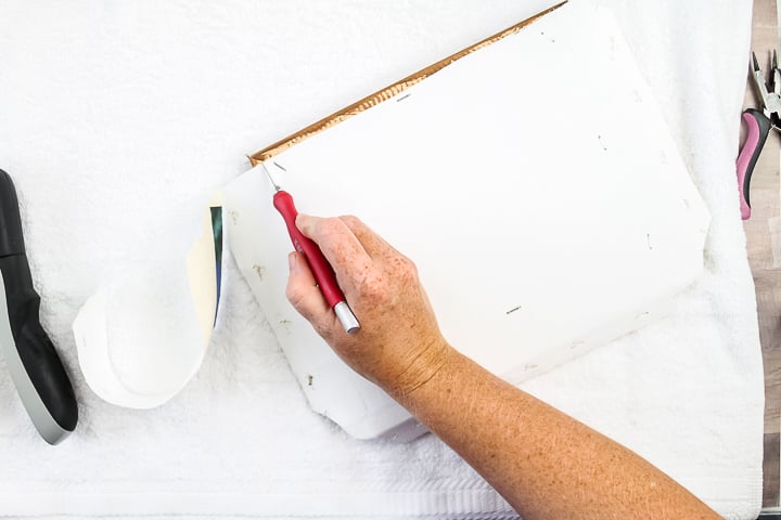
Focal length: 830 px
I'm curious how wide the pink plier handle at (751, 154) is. About 14 millimetres
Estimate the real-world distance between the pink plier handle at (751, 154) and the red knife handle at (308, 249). About 356 millimetres
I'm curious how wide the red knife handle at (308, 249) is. About 10 millimetres
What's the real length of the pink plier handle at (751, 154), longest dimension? About 83 millimetres
